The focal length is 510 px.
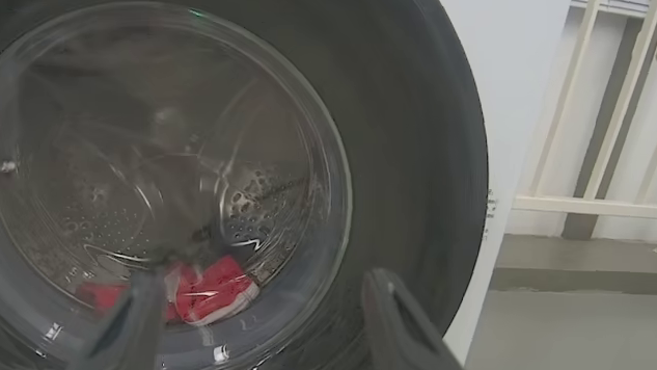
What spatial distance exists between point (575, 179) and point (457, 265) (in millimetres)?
1485

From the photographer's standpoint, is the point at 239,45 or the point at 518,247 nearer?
the point at 239,45

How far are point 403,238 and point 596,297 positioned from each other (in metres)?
1.385

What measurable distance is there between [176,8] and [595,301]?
1.530m

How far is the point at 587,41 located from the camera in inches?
59.64

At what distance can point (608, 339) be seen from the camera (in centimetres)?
131.2

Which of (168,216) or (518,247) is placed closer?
(168,216)

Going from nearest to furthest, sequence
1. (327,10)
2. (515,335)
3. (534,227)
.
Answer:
(327,10) < (515,335) < (534,227)

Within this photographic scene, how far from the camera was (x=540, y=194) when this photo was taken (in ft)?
5.447

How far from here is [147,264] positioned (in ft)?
1.555

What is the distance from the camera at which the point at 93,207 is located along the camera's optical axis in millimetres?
440

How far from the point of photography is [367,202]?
390 mm

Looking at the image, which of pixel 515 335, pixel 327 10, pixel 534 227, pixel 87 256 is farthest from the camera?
pixel 534 227

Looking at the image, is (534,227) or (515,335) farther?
(534,227)

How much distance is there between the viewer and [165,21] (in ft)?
1.157

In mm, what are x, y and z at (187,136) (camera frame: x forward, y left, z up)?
(436, 123, 42)

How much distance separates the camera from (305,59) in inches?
13.93

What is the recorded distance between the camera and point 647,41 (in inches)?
59.48

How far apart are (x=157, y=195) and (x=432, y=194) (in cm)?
24.5

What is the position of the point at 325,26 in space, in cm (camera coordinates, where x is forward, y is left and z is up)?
(34.1, 0.3, 10.2)

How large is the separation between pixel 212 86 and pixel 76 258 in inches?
8.25

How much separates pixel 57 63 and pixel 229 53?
0.422ft

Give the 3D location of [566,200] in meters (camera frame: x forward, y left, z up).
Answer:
(1.666, -0.740, -0.053)
